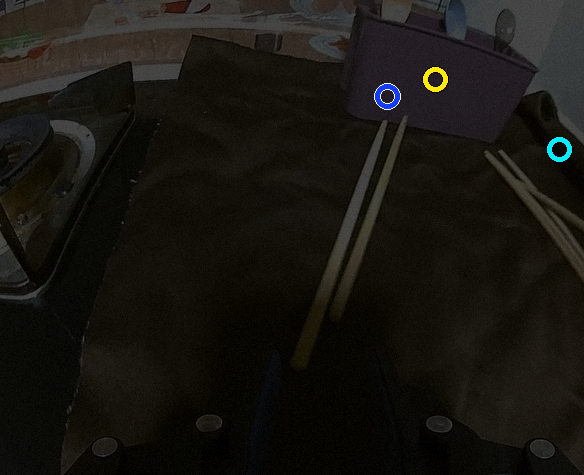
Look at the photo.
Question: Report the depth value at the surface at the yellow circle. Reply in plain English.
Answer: Approximately 282 millimeters.

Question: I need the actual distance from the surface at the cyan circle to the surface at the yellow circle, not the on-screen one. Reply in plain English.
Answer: Approximately 190 millimeters.

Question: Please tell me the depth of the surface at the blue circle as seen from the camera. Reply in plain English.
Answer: 302 millimeters from the camera.

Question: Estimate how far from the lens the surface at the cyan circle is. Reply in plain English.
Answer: The camera is 319 millimeters from the surface at the cyan circle.

